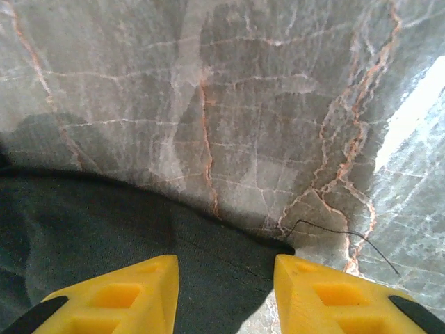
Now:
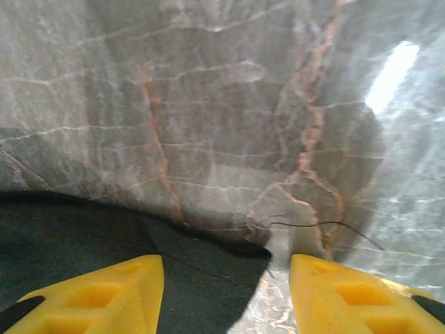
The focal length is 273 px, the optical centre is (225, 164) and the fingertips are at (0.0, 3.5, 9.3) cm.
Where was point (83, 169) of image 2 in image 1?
[134, 158]
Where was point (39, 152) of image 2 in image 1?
[97, 139]
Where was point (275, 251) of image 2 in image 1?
[303, 254]
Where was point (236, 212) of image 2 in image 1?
[270, 213]
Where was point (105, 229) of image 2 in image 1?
[140, 215]
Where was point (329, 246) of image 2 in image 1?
[357, 256]
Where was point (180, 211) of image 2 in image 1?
[216, 206]
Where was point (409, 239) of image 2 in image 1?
[439, 258]
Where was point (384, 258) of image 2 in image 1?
[410, 274]
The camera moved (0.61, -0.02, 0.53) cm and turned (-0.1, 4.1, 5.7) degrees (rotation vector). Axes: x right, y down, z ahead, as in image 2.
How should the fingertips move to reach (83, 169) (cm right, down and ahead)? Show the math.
Match in image 1: (134, 158)
Lens distortion: small
Corrected for the turn = (134, 158) rotated by (0.1, -4.1, -5.7) degrees = (112, 168)
Disparity in x = 112 - 83 = 29 px
Pixels from centre = 112 - 225 = -113 px
Depth = (focal length * move right - pixels from centre * move ahead) / disparity = (273 * 0.61 - (-113) * 0.53) / 29 = (166.53 - (-59.89)) / 29 = 226.42 / 29 = 7.8 cm
Right of the camera = (x - centre x) * depth / focal length = (83 - 225) * 7.8 / 273 = -4.1 cm
Down from the camera = (y - centre y) * depth / focal length = (169 - 164) * 7.8 / 273 = 0.1 cm
Offset = (right, down, depth) - fingertips = (-4.1, 0.1, 7.8) - (0.0, 3.5, 9.3) = (-4.1, -3.4, -1.5) cm
Would closing now pinch that exact spot? no
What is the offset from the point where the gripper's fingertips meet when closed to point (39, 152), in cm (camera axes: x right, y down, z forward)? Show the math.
Match in image 1: (97, 139)
Lens distortion: small
Corrected for the turn = (97, 139) rotated by (0.1, -4.1, -5.7) degrees = (70, 152)
Disparity in x = 70 - 39 = 31 px
Pixels from centre = 70 - 225 = -155 px
Depth = (focal length * move right - pixels from centre * move ahead) / disparity = (273 * 0.61 - (-155) * 0.53) / 31 = (166.53 - (-82.15)) / 31 = 248.68 / 31 = 8.0 cm
Right of the camera = (x - centre x) * depth / focal length = (39 - 225) * 8.0 / 273 = -5.5 cm
Down from the camera = (y - centre y) * depth / focal length = (152 - 164) * 8.0 / 273 = -0.4 cm
Offset = (right, down, depth) - fingertips = (-5.5, -0.4, 8.0) - (0.0, 3.5, 9.3) = (-5.5, -3.9, -1.3) cm
Would closing now pinch that exact spot? no
